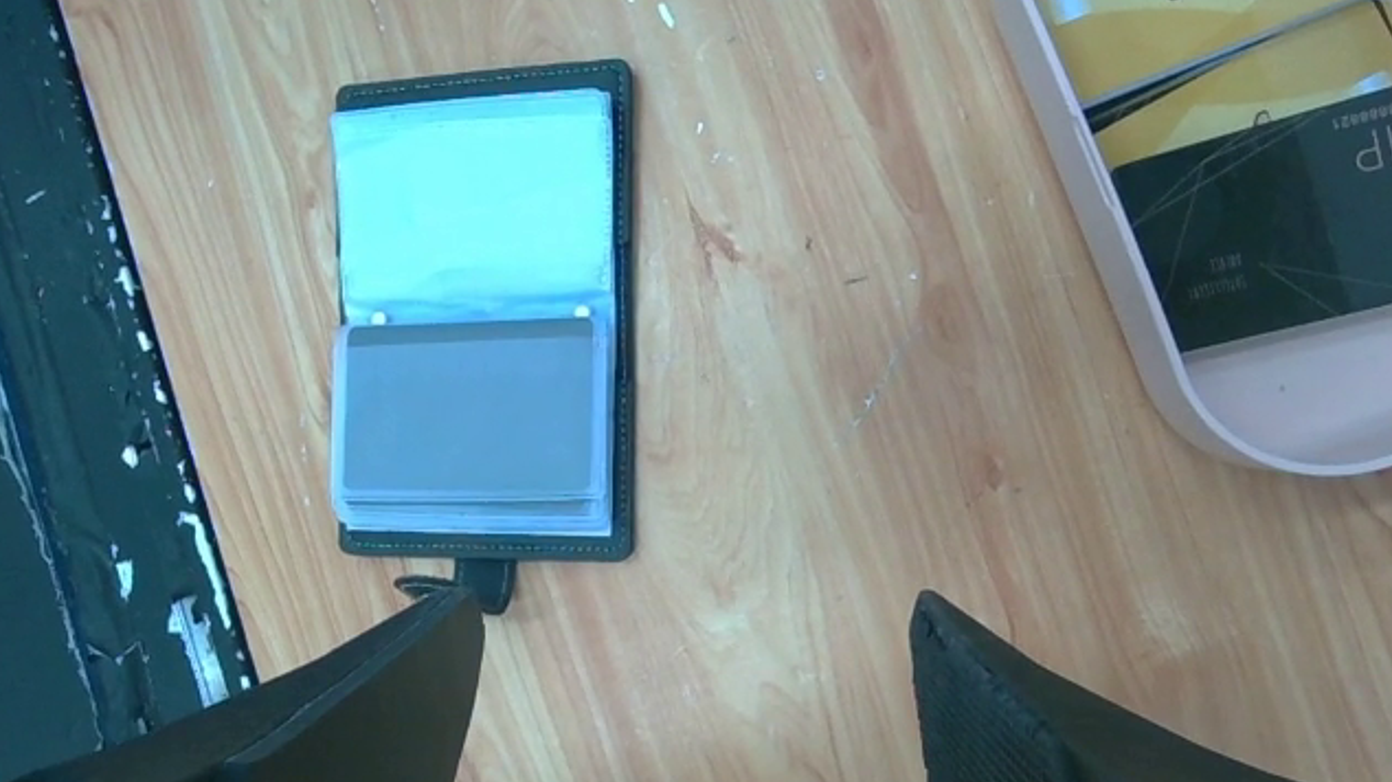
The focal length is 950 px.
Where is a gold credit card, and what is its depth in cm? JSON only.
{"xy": [1336, 60], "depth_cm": 25.2}
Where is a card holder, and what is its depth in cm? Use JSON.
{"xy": [481, 328], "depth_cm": 30.2}
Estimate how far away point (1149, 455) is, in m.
0.27
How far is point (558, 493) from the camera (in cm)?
29.5
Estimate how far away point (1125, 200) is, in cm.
25.8
